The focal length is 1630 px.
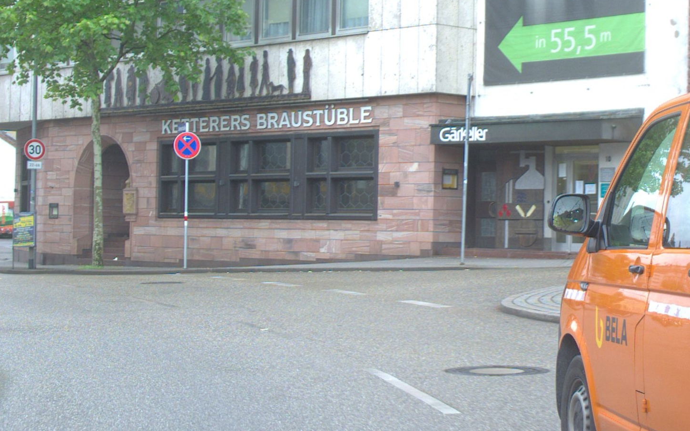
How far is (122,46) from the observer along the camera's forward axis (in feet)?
148

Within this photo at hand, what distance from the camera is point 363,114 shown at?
40102 millimetres

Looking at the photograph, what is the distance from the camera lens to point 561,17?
1438 inches

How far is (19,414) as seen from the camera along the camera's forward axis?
1170cm

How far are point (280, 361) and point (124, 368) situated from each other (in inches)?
57.6

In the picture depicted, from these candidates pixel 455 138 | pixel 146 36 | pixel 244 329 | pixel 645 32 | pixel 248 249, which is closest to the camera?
pixel 244 329

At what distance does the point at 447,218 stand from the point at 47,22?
1027 cm

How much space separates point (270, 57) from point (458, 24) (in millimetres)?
5774

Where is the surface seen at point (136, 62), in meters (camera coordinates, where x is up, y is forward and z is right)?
(3.82, 41.03, -5.25)

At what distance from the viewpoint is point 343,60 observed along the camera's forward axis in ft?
132

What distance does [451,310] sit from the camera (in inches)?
874

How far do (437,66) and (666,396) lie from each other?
3152 centimetres

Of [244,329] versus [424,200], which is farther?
[424,200]

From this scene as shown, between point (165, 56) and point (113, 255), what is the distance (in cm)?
526

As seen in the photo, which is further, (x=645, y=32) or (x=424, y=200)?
(x=424, y=200)

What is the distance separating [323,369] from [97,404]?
297 centimetres

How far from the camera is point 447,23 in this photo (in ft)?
123

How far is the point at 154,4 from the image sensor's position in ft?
128

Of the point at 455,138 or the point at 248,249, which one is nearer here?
the point at 455,138

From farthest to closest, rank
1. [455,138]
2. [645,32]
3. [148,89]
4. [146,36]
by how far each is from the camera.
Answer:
1. [148,89]
2. [146,36]
3. [455,138]
4. [645,32]

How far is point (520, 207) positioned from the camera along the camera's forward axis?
123 feet

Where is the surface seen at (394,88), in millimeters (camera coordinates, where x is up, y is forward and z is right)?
(3028, 38864, 1184)

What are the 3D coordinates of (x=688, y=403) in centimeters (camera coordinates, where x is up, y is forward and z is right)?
(-72, 624, 131)
